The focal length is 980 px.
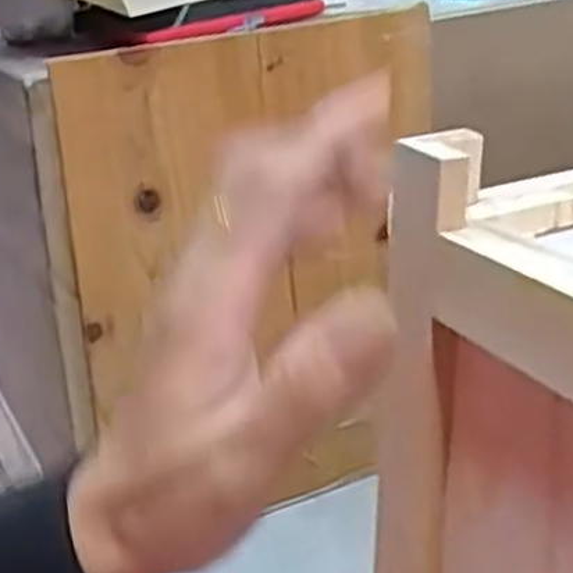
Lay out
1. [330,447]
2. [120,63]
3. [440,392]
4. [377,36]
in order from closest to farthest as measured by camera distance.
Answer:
[440,392]
[120,63]
[377,36]
[330,447]

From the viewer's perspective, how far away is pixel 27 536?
0.32m

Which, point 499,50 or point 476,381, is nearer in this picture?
point 476,381

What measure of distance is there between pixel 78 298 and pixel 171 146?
0.12 metres

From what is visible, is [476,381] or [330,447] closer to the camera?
[476,381]

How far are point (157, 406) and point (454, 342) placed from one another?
0.09 meters

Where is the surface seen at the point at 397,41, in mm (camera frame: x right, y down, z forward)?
(80, -179, 706)

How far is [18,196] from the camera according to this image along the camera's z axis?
683mm

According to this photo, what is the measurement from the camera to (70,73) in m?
0.61

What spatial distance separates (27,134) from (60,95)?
3.9 centimetres

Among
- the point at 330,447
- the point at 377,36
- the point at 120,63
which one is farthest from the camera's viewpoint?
the point at 330,447

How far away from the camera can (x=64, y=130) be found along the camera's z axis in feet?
2.06

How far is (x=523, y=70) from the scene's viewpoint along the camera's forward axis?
0.79 metres

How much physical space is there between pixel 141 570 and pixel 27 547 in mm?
46

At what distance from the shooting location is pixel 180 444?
0.888ft

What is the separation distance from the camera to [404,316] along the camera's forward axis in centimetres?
28.9

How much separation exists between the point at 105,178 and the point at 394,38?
0.23 meters

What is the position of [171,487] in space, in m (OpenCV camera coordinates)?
(-0.032, 0.055, 0.274)

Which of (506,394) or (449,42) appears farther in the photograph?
(449,42)

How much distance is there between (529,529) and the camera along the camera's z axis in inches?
10.66

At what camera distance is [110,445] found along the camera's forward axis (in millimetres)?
300

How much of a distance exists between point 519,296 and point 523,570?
8.3cm

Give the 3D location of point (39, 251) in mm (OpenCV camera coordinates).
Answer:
(-174, -25, 681)
